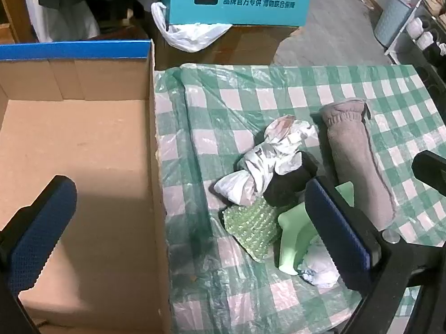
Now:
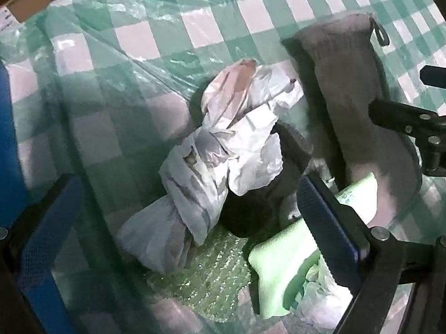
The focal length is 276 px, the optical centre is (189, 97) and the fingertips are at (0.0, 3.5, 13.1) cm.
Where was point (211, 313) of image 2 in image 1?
[252, 250]
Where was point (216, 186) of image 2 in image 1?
[269, 168]
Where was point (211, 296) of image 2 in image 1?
[254, 238]
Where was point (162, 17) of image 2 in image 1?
[246, 89]
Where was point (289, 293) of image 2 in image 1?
[297, 259]
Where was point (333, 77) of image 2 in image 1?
[337, 135]
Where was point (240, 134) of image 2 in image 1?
[283, 145]
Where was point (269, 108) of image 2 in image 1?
[298, 134]
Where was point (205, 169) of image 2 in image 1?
[265, 158]
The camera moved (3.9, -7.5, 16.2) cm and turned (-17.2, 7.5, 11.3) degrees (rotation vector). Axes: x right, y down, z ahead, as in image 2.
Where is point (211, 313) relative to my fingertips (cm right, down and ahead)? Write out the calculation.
Same point in image 1: (252, 250)
Lens distortion: too large to triangulate
Depth ≈ 14.2 cm
Right of the camera ≈ 1.5 cm
Down from the camera ≈ 14.4 cm
Offset = (right, down, depth) - fingertips = (1.5, 14.4, 14.2) - (0.0, 3.5, 13.1) = (1.5, 10.9, 1.1) cm
Between the fingers? no
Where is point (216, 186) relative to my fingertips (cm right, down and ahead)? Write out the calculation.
Same point in image 1: (269, 168)
Lens distortion: small
With the camera's turn undone = (269, 168) rotated by (17.2, -7.5, -11.3) degrees = (233, 71)
Parallax in y = 71 - 186 = -115 px
Pixels from centre = 71 - 97 = -26 px
Depth = (focal length * move down - pixels from centre * move ahead) / parallax = (276 * (-7.5) - (-26) * 16.2) / (-115) = (-2070 - (-421.2)) / (-115) = -1648.8 / (-115) = 14.3 cm
Right of the camera ≈ 1.5 cm
Down from the camera ≈ 4.8 cm
Offset = (right, down, depth) - fingertips = (1.5, 4.8, 14.3) - (0.0, 3.5, 13.1) = (1.5, 1.3, 1.2) cm
Between the fingers? maybe
